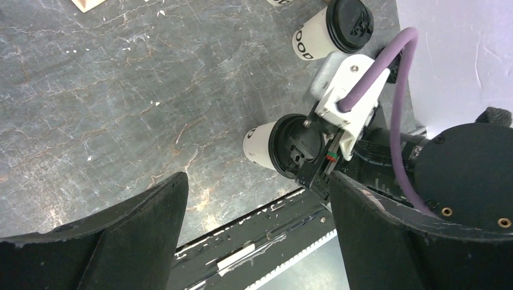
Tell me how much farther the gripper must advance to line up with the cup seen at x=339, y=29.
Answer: 11.6 in.
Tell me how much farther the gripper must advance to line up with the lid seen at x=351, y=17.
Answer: 12.5 in.
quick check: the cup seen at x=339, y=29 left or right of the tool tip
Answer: I'm going with right.
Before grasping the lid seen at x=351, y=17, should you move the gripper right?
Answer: Yes.
